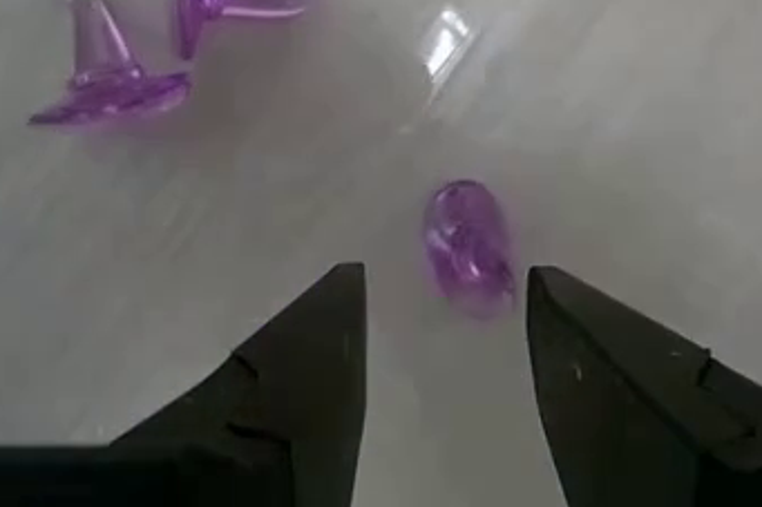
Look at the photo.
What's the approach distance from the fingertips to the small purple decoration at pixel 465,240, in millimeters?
Approximately 19 mm

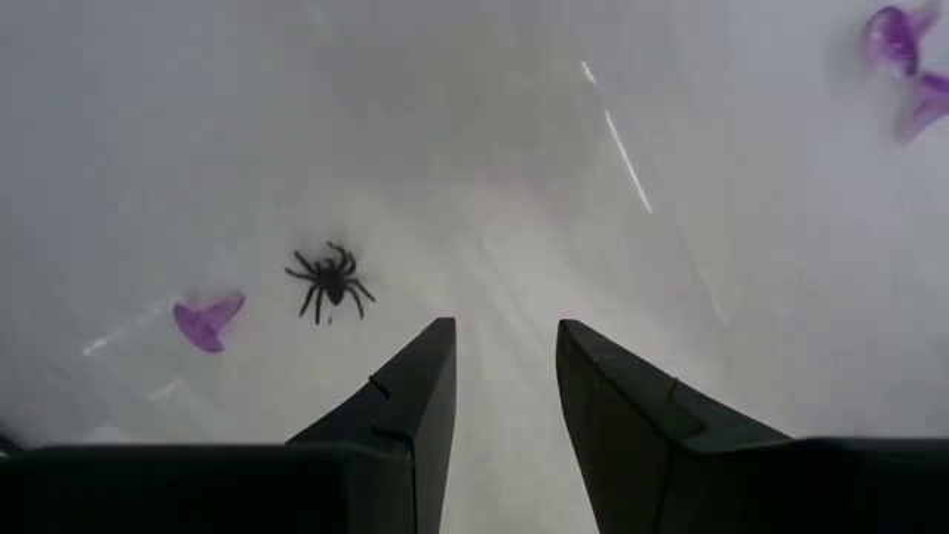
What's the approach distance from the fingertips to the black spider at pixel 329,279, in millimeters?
Approximately 73 mm

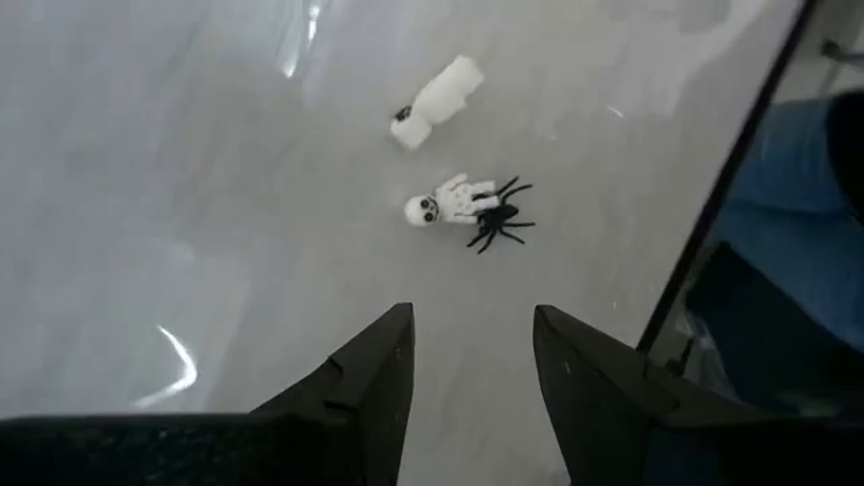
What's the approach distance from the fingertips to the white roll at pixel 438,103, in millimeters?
Approximately 56 mm

